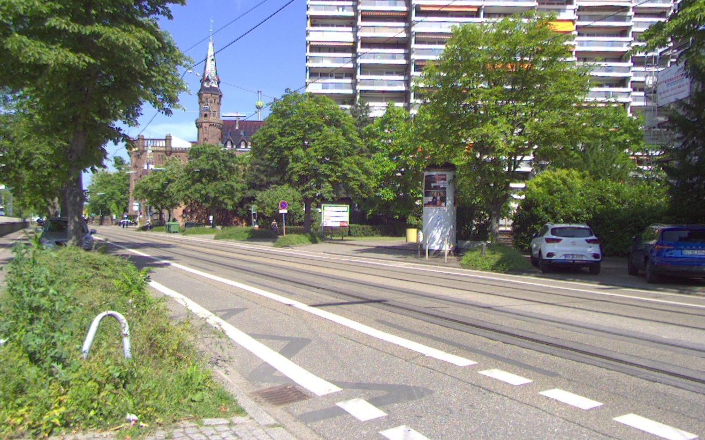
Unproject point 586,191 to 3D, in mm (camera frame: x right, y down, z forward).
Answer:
(11453, -1328, 27198)

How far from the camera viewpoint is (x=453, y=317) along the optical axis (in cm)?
807

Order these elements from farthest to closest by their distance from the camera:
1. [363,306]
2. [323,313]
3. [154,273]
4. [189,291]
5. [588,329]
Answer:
[154,273]
[189,291]
[363,306]
[323,313]
[588,329]

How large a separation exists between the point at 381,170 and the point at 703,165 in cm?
2921

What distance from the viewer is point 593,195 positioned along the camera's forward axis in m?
27.7

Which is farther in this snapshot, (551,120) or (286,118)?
(286,118)

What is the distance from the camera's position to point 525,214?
27.2 m

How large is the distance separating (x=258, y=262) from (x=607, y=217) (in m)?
15.0

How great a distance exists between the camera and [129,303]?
23.0ft

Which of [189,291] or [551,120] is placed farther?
[551,120]

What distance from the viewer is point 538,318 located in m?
8.18

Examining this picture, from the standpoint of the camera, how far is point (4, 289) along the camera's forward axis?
3.80 m

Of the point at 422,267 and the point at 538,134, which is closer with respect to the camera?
the point at 422,267

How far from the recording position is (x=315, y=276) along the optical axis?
1376 cm

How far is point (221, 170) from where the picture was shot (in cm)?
6049

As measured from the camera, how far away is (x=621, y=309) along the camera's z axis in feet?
30.5

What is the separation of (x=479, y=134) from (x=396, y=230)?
28.2 metres

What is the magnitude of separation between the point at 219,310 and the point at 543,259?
12.6m

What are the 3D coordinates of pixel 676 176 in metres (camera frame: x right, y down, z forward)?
(11.62, -1.52, 20.19)

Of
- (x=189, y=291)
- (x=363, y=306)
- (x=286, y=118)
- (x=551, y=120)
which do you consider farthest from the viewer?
(x=286, y=118)

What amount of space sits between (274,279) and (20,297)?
30.1 feet

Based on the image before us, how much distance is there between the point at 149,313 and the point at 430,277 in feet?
27.6

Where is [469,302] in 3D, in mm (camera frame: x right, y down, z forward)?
(2133, 1461, 9923)
